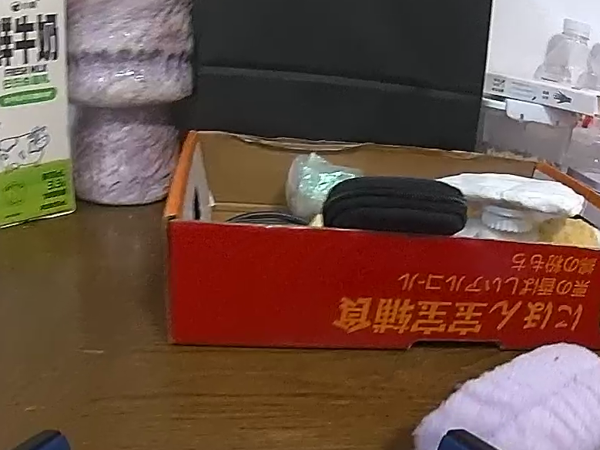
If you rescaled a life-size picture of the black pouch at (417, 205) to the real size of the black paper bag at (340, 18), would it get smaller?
no
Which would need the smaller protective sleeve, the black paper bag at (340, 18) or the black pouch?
the black pouch
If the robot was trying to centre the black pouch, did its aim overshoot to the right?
no
